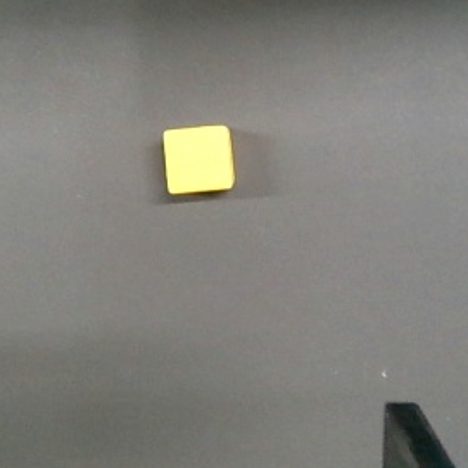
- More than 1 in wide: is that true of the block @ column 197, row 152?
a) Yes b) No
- a)
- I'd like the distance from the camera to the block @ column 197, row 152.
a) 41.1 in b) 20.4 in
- b)
